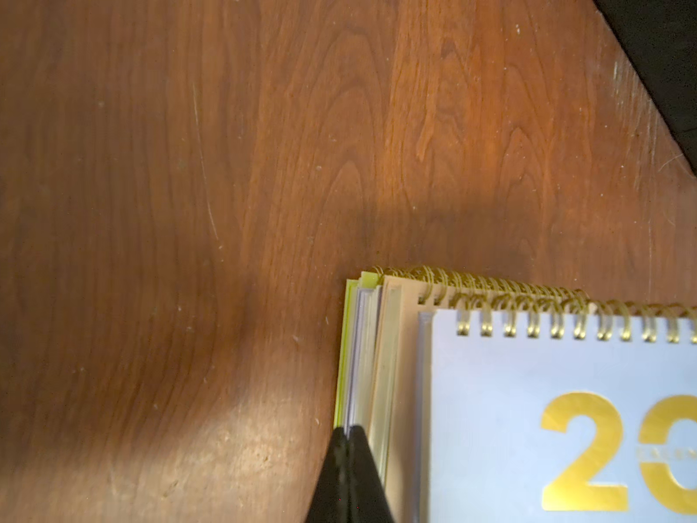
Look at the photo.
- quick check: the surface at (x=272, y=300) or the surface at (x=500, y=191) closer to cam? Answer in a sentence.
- Depth-wise, of the surface at (x=272, y=300) and the surface at (x=500, y=191), the nearer is the surface at (x=272, y=300).
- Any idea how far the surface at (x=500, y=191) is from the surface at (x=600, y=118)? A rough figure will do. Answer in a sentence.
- Going straight from the surface at (x=500, y=191) to the surface at (x=600, y=118) covers 15 cm.
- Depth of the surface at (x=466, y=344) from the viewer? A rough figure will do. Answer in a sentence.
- In this image, the depth of the surface at (x=466, y=344) is roughly 11 cm.
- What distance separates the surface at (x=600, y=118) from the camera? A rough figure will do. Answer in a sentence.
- In this image, the depth of the surface at (x=600, y=118) is roughly 26 cm.
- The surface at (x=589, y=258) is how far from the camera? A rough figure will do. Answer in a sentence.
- Seen from the camera, the surface at (x=589, y=258) lies at a depth of 25 cm.
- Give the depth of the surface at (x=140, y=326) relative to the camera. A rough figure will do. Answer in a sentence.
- From the viewpoint of this photo, the surface at (x=140, y=326) is 11 cm away.
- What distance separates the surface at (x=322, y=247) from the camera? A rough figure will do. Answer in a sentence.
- The distance from the camera to the surface at (x=322, y=247) comes out to 14 cm.
